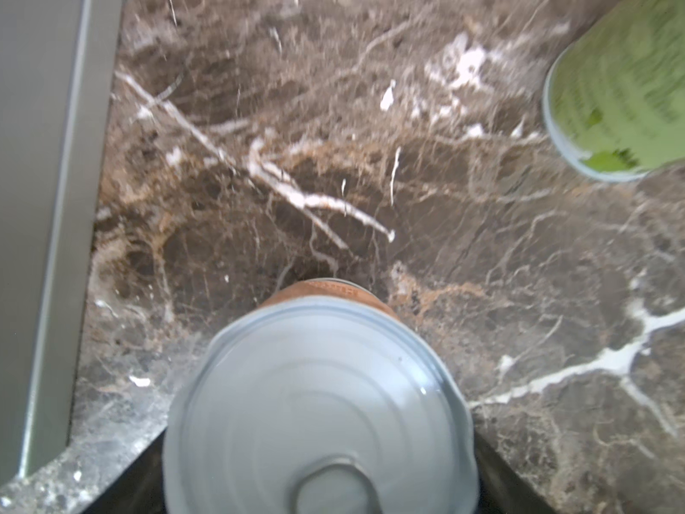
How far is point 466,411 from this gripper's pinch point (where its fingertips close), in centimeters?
4.6

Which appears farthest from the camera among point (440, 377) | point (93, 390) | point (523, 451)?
point (523, 451)

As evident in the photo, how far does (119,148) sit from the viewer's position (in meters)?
0.136

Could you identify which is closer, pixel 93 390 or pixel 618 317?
pixel 93 390

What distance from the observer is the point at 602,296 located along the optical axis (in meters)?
0.161

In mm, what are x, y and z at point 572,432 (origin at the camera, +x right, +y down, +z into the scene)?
(114, 82, 156)

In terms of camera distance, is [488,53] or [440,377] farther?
[488,53]

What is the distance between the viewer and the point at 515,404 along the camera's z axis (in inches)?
6.03

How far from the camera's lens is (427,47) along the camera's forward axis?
0.517ft

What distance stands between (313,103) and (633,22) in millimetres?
132

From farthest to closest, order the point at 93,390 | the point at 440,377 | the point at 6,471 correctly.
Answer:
the point at 93,390 > the point at 6,471 > the point at 440,377

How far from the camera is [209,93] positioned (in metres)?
0.143

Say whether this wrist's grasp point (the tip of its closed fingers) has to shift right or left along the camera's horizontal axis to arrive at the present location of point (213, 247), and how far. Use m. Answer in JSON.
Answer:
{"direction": "left", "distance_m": 0.056}

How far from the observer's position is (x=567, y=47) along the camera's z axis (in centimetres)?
16.7

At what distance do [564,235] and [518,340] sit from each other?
57mm

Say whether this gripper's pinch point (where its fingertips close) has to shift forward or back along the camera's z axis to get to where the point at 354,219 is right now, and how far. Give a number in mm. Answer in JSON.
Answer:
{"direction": "forward", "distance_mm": 54}

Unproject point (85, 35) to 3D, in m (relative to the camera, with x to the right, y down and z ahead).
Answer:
(-0.118, -0.095, 0.121)

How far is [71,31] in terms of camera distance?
11.5 centimetres

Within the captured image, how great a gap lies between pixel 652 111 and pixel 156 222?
0.218 metres

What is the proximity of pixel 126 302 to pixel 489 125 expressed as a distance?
20.4cm

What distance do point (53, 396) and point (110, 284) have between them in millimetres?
50

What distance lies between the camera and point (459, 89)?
0.158m

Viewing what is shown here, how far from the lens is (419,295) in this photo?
5.92 inches

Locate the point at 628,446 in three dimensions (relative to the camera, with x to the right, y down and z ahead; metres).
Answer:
(0.142, 0.089, 0.159)

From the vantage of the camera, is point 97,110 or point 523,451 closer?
point 97,110

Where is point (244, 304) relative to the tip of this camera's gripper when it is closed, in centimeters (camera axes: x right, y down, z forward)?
(-4.0, -2.8, 4.5)

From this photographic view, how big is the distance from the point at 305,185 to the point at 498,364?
0.425ft
